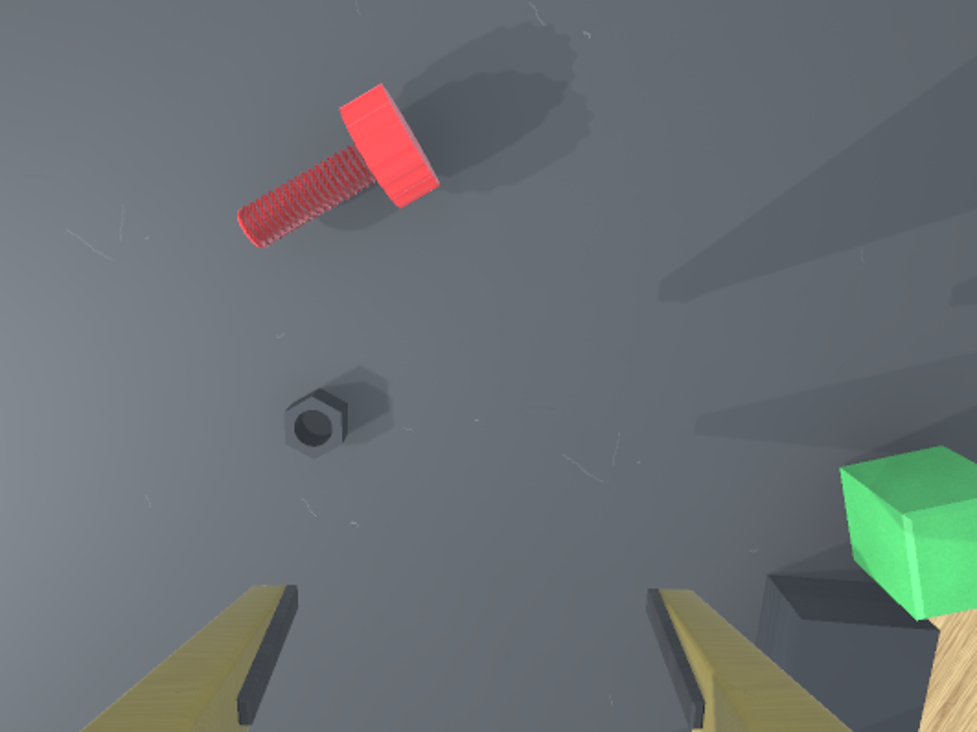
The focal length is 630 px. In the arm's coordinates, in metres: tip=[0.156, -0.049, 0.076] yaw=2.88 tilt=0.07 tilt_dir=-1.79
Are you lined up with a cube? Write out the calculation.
Cube: at (939, 532)
Where the gripper would land: (474, 464)
Error right in the image ≈ 0.117 m
Error up in the image ≈ -0.003 m
Image right, in the arm's axes = (cos(yaw), sin(yaw)) = (cos(2.88), sin(2.88)) = (-0.966, 0.259)
Image up, in the arm's axes = (-sin(yaw), cos(yaw)) = (-0.259, -0.966)
Move = error right × image right + error up × image up = 0.117 × (-0.966, 0.259) + (-0.003) × (-0.259, -0.966) = (-0.112, 0.033) m
Goal = tip + move = (0.156, -0.049) + (-0.112, 0.033) = (0.044, -0.016) m
Length of the move = √((-0.112)² + 0.033²) = 0.117 m
Lined up (within 0.02 m)? 0.117 ≥ 0.02, so no
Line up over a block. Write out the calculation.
Block: at (850, 650)
Where the gripper would land: (474, 464)
Error right in the image ≈ 0.104 m
Error up in the image ≈ -0.043 m
Image right, in the arm's axes = (cos(yaw), sin(yaw)) = (cos(2.88), sin(2.88)) = (-0.966, 0.259)
Image up, in the arm's axes = (-sin(yaw), cos(yaw)) = (-0.259, -0.966)
Move = error right × image right + error up × image up = 0.104 × (-0.966, 0.259) + (-0.043) × (-0.259, -0.966) = (-0.089, 0.068) m
Goal = tip + move = (0.156, -0.049) + (-0.089, 0.068) = (0.067, 0.019) m
Length of the move = √((-0.089)² + 0.068²) = 0.112 m
Lined up already (within 0.02 m)? 0.112 ≥ 0.02, so no
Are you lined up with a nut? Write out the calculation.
Nut: at (310, 438)
Where the gripper would land: (474, 464)
Error right in the image ≈ -0.048 m
Error up in the image ≈ 0.009 m
Image right, in the arm's axes = (cos(yaw), sin(yaw)) = (cos(2.88), sin(2.88)) = (-0.966, 0.259)
Image up, in the arm's axes = (-sin(yaw), cos(yaw)) = (-0.259, -0.966)
Move = error right × image right + error up × image up = -0.048 × (-0.966, 0.259) + 0.009 × (-0.259, -0.966) = (0.044, -0.021) m
Goal = tip + move = (0.156, -0.049) + (0.044, -0.021) = (0.200, -0.070) m
Length of the move = √(0.044² + (-0.021)²) = 0.049 m
Lined up (within 0.02 m)? 0.049 ≥ 0.02, so no
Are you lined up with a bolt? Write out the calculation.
Bolt: at (346, 171)
Where the gripper would land: (474, 464)
Error right in the image ≈ -0.033 m
Error up in the image ≈ 0.084 m
Image right, in the arm's axes = (cos(yaw), sin(yaw)) = (cos(2.88), sin(2.88)) = (-0.966, 0.259)
Image up, in the arm's axes = (-sin(yaw), cos(yaw)) = (-0.259, -0.966)
Move = error right × image right + error up × image up = -0.033 × (-0.966, 0.259) + 0.084 × (-0.259, -0.966) = (0.010, -0.090) m
Goal = tip + move = (0.156, -0.049) + (0.010, -0.090) = (0.166, -0.139) m
Length of the move = √(0.010² + (-0.090)²) = 0.091 m
Lined up (within 0.02 m)? 0.091 ≥ 0.02, so no
